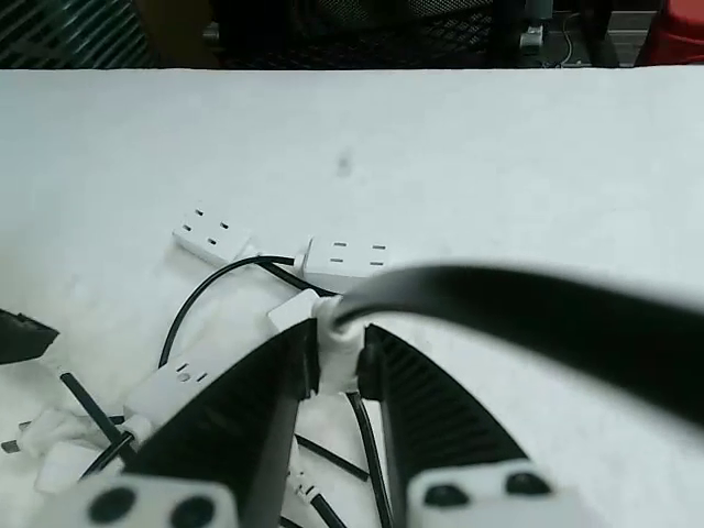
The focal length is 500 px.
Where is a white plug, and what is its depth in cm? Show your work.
Pixel: (206, 233)
Opposite edges: (199, 257), (223, 217)
Apparent size = √((223 − 199)² + (257 − 217)²) = 47 px
Physical size ≈ 2.9 cm
Depth = focal length × physical size ÷ apparent size = 500 × 2.9 ÷ 47 = 30.9 cm
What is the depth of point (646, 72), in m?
0.381
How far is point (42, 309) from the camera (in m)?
0.306
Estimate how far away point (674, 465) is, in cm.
20.3
